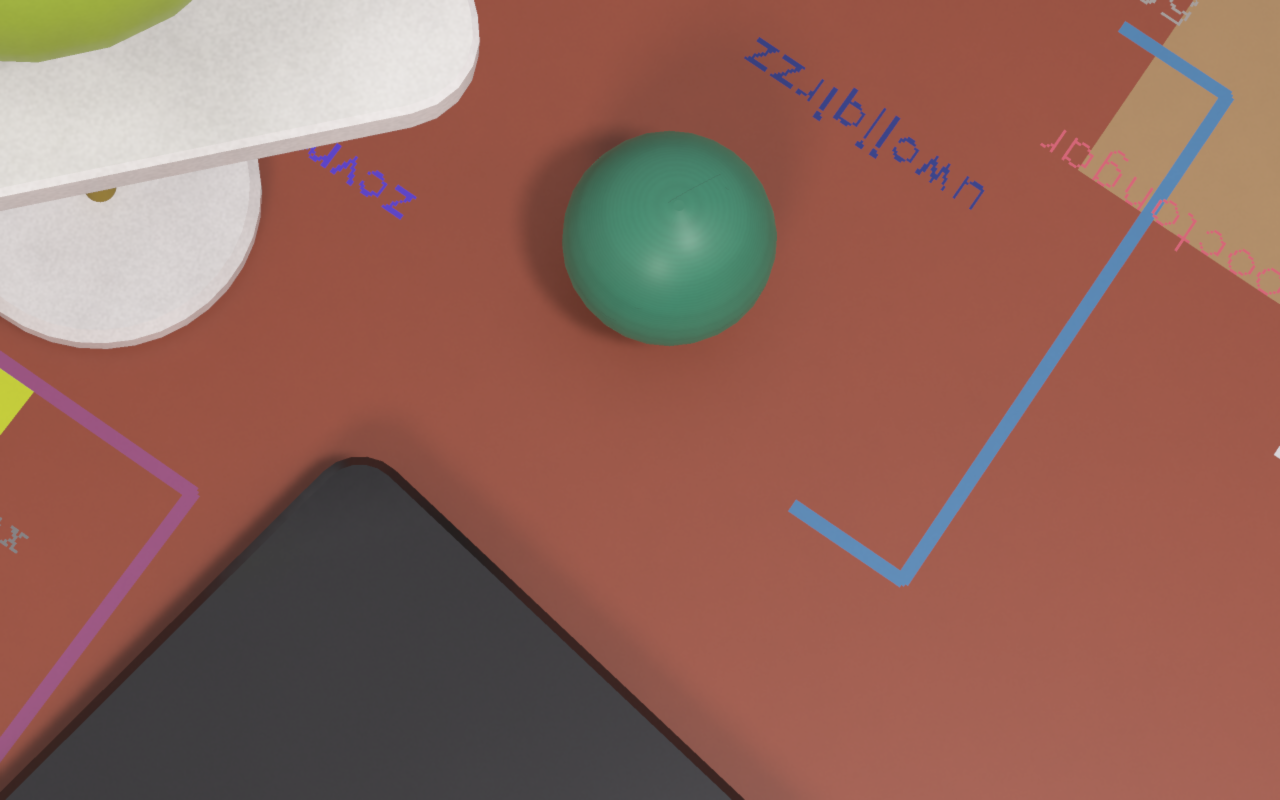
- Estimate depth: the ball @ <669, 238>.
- 21.2 inches
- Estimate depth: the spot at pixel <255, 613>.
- 21.4 inches
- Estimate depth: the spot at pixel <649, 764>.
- 21.3 inches
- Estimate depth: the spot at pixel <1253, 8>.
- 23.7 inches
